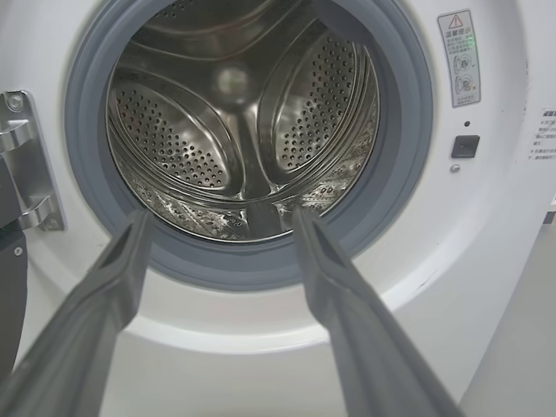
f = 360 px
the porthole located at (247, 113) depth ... 69.8 centimeters
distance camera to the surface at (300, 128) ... 73.7 centimeters
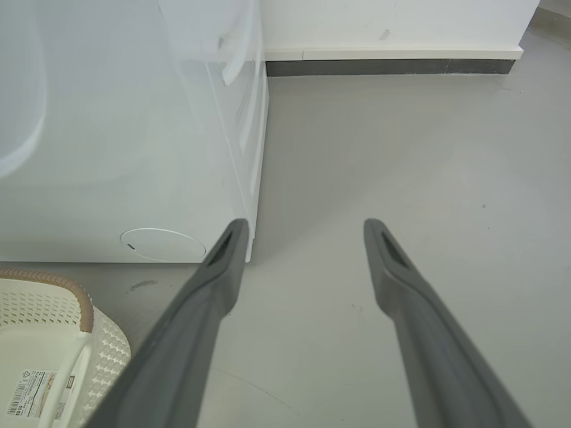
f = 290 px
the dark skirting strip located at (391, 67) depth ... 77.1 centimeters
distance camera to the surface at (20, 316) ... 43.2 centimeters
